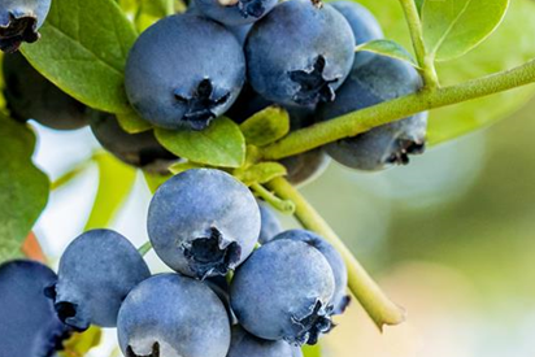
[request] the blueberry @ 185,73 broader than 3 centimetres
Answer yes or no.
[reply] No.
